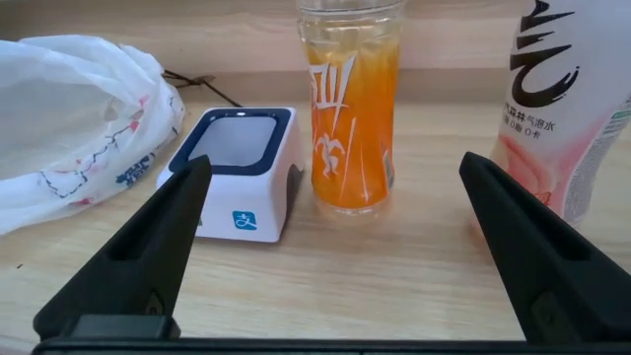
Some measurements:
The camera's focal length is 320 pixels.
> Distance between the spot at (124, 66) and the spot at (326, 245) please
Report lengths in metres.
That's roughly 0.397m.
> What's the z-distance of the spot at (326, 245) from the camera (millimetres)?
It's 259mm away.
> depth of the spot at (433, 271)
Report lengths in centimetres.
23.2cm or so.
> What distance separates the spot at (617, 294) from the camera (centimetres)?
Around 6.6cm.
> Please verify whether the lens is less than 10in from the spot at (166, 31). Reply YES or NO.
NO
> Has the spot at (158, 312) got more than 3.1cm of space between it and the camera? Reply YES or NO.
YES
